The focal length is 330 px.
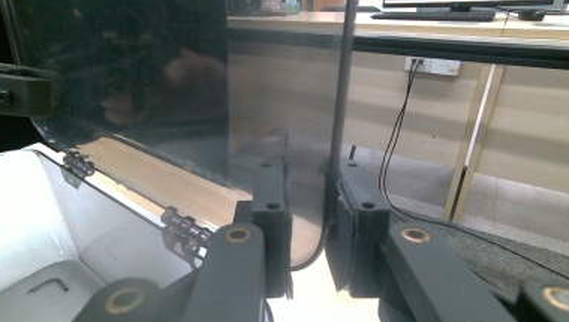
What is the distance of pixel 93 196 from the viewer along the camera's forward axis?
17.9cm

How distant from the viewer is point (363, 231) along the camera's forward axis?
2.96 inches

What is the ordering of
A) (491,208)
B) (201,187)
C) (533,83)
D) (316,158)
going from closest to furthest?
(316,158), (201,187), (533,83), (491,208)

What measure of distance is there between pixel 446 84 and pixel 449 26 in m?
0.183

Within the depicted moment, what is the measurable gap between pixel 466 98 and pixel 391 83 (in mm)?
251

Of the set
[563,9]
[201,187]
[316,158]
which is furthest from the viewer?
[563,9]

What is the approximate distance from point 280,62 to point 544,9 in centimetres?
146.9

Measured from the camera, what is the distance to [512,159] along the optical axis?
3.640 ft

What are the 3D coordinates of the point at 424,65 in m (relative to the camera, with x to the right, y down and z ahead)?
(0.469, -0.321, 1.100)

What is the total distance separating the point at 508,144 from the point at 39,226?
1274 millimetres

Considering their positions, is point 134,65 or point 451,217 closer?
point 134,65

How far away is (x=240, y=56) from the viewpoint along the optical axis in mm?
100

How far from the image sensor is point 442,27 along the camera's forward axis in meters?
1.013

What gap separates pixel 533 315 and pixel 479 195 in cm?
148.7

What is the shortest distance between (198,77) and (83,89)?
0.356 feet

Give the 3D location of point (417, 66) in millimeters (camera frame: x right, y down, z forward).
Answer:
(447, -318, 1107)

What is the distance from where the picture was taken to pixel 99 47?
0.170 meters

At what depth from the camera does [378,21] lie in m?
1.218

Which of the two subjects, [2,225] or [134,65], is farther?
[2,225]

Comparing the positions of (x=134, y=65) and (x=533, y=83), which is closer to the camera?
(x=134, y=65)

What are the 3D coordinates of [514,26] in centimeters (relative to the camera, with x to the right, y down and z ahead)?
(69.2, -40.6, 99.0)

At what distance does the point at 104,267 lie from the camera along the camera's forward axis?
0.221 metres

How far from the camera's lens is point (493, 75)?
1035 millimetres
